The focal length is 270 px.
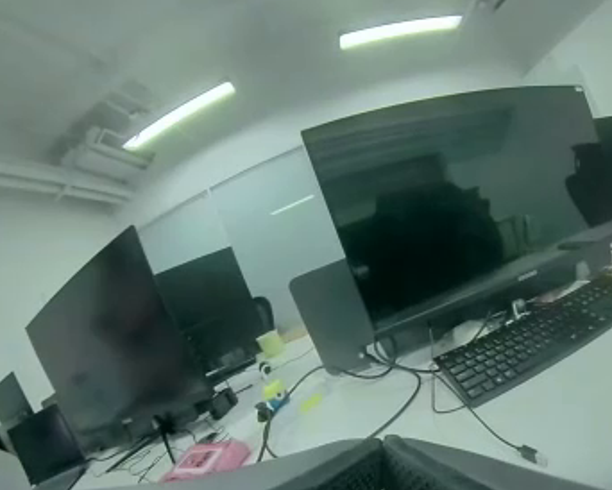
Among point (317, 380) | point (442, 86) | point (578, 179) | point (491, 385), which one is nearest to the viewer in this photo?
point (491, 385)

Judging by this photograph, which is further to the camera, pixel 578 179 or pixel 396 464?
pixel 578 179

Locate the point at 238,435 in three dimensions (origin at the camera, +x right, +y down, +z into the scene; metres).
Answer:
(-0.145, 0.346, 0.444)

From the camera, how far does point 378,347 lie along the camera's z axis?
0.554 meters

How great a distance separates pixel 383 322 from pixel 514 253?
27.9 centimetres

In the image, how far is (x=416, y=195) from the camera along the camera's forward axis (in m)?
0.433

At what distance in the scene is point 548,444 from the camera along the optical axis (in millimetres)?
155

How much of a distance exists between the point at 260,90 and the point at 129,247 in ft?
11.421

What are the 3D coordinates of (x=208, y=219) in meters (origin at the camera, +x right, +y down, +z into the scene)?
(-1.197, -0.333, 3.468)

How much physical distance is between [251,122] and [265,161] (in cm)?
55.7

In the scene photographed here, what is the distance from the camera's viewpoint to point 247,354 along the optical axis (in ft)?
3.719

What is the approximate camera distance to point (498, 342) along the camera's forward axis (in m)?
0.357

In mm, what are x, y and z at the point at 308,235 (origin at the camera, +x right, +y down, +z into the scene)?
(29, -115, 3243)

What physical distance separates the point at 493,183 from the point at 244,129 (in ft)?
11.374

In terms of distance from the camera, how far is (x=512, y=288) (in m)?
0.441

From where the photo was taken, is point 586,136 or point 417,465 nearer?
point 417,465

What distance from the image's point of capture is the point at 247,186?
3395mm

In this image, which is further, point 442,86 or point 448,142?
point 442,86

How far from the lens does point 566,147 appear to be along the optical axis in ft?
1.310

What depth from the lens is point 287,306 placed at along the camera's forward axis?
325.9 centimetres

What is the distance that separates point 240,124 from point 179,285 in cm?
296.0

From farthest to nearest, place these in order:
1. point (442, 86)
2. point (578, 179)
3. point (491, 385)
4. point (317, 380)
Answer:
1. point (442, 86)
2. point (317, 380)
3. point (578, 179)
4. point (491, 385)

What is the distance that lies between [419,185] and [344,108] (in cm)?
322.3
